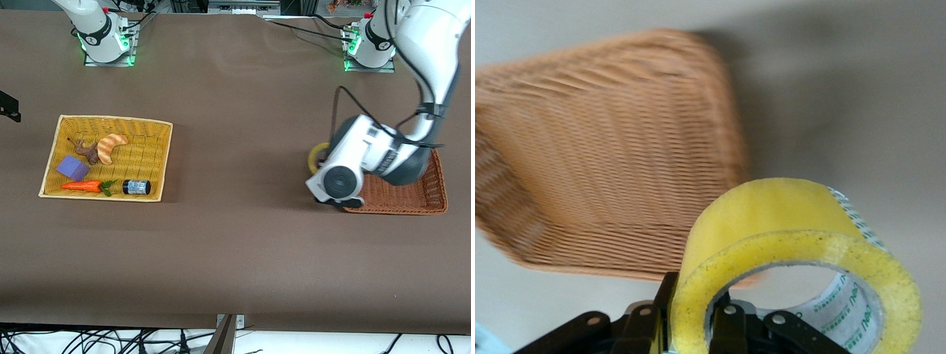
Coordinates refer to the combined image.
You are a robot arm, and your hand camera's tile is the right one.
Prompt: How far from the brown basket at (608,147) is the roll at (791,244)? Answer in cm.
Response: approx 23.5 centimeters

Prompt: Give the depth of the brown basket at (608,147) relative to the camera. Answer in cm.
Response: Depth: 28.5 centimeters.

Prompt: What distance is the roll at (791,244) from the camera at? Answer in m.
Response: Approximately 0.099 meters.

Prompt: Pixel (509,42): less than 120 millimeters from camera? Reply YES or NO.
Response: NO

